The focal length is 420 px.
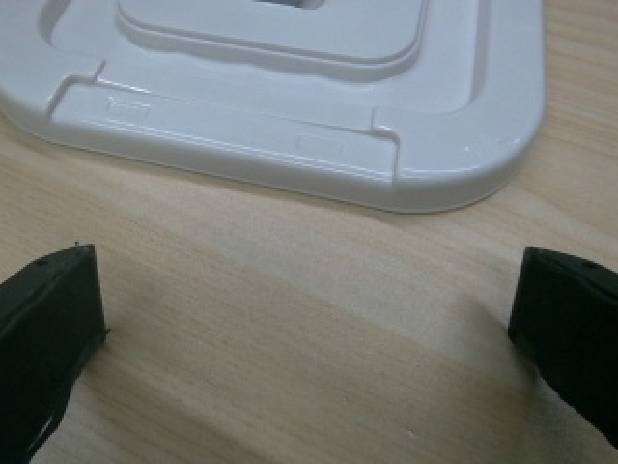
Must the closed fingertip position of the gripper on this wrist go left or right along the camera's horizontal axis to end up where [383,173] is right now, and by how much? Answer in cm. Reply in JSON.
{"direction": "right", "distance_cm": 2.1}

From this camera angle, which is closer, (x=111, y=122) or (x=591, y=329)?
(x=591, y=329)

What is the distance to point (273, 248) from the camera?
10.6cm

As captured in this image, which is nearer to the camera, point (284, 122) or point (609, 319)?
point (609, 319)

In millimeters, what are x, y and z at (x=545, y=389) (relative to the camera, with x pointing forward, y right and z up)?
(96, 51, -34)

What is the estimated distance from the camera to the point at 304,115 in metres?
0.12

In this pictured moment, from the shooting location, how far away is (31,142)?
11.6 centimetres

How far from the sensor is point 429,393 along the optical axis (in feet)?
0.31

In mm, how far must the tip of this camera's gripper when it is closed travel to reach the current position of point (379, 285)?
22

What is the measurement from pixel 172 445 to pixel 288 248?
2.02 inches

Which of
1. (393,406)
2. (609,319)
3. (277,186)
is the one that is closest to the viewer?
(609,319)

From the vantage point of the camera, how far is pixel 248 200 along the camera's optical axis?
11.2 centimetres

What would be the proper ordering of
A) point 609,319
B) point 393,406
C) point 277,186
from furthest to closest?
point 277,186 > point 393,406 > point 609,319

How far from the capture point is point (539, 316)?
8.0 centimetres

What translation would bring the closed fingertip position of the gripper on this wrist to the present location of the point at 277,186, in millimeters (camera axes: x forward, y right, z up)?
(0, -6, 19)

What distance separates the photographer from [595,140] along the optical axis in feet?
0.43

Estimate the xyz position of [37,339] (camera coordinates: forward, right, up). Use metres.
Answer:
(0.060, -0.041, -0.016)

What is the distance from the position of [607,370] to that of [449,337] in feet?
0.11

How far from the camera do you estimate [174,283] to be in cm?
10.0

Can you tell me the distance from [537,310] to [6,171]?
5.29 inches

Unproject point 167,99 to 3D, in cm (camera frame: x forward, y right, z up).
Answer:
(11.2, -3.9, 3.7)

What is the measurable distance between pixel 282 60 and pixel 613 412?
0.11 metres

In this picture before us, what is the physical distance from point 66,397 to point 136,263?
0.128ft

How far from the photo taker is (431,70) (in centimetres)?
13.1

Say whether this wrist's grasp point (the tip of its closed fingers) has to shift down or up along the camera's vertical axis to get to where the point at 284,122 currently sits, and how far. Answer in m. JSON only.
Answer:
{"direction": "up", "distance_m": 0.035}
